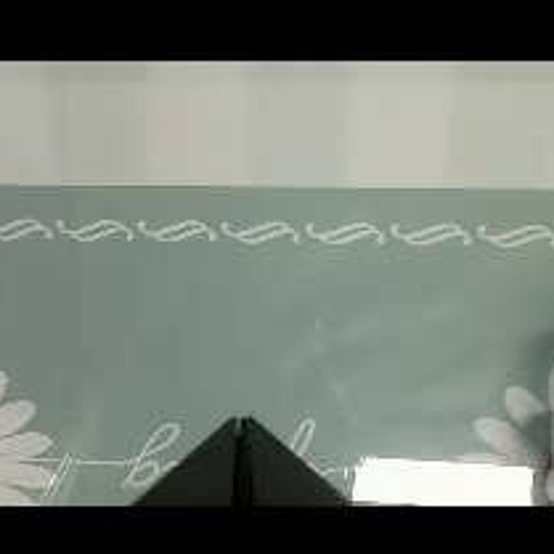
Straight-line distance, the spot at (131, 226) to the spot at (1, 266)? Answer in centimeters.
About 6.4 cm, straight-line.

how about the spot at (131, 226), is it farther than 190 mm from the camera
Yes.

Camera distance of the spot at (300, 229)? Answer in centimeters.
It's roughly 27.0 cm from the lens.

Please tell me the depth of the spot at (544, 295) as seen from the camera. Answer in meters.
0.279 m.

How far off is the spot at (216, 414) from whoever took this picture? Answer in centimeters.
29.7 cm, roughly.

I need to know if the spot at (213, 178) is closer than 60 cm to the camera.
Yes.

